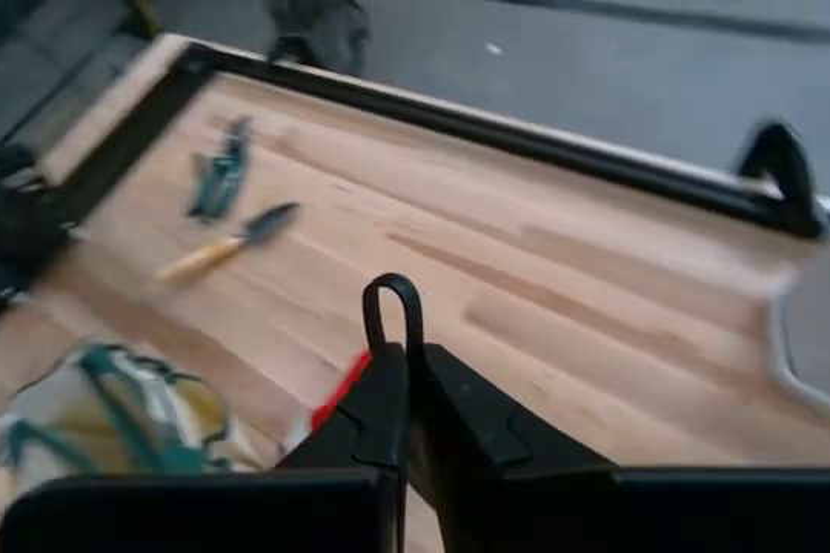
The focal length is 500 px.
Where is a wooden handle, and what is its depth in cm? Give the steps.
Pixel: (212, 254)
Edges: (158, 280), (242, 239)
Span in the image = √((242 − 158)² + (280 − 239)²) = 93 px
Physical span ≈ 10.1 cm
Distance = focal length × physical span / span in the image = 500 × 10.1 / 93 = 54.3 cm
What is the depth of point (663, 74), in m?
1.517
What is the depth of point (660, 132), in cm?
142.1
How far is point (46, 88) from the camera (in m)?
2.598
